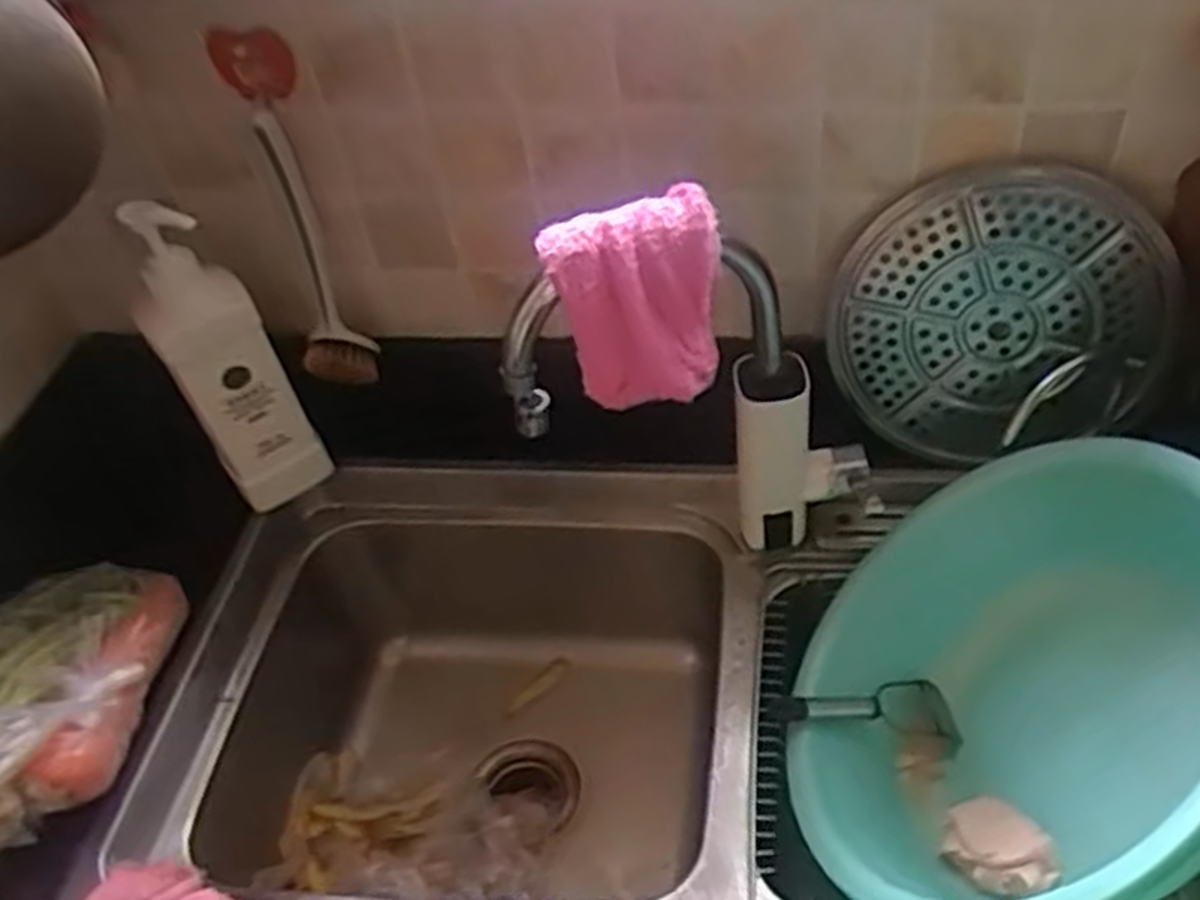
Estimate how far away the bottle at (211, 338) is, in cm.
83.3
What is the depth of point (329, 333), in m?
0.79
